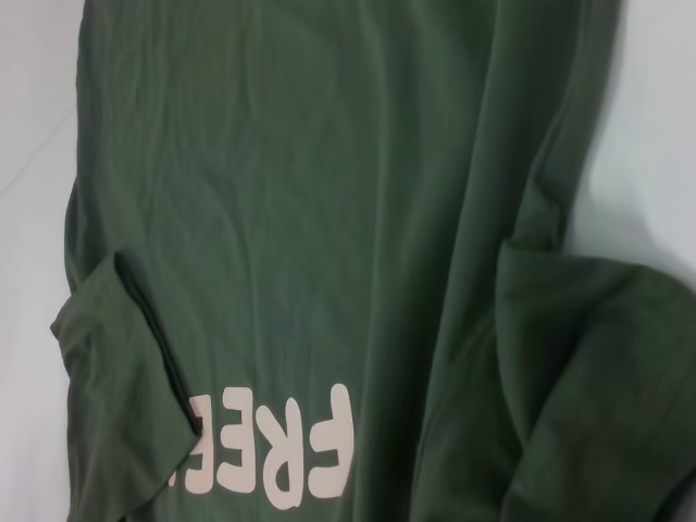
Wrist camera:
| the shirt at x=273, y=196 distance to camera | 0.350 m. |
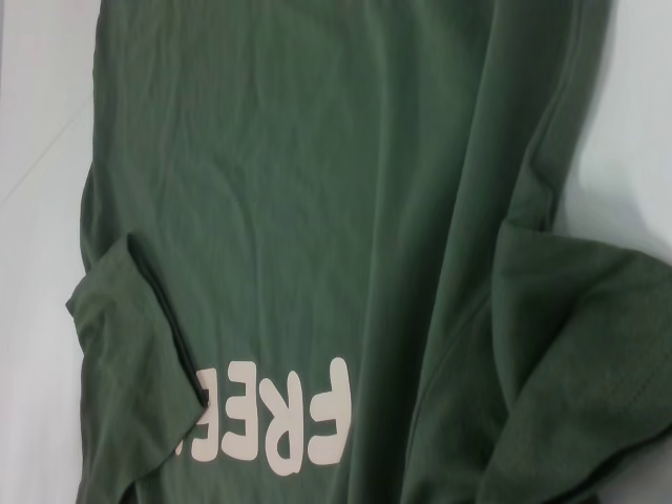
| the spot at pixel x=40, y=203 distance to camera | 0.725 m. |
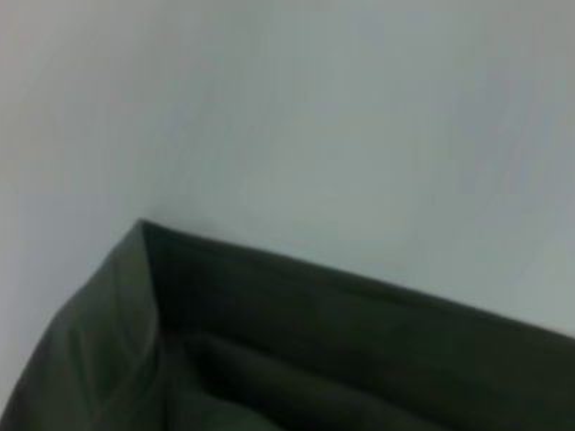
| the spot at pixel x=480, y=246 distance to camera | 0.299 m. |
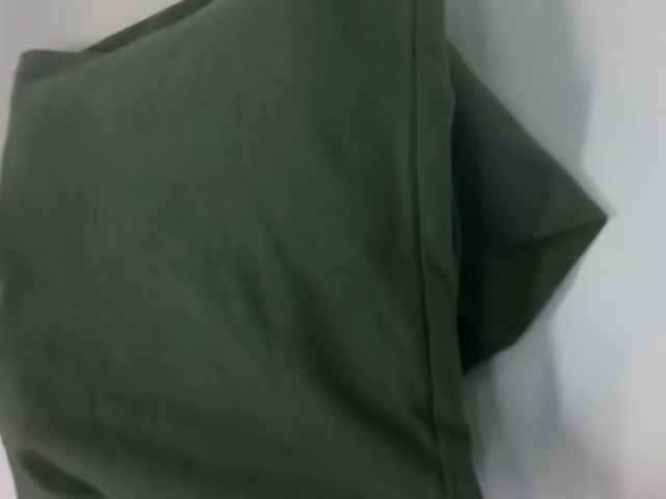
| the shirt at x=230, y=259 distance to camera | 0.235 m. |
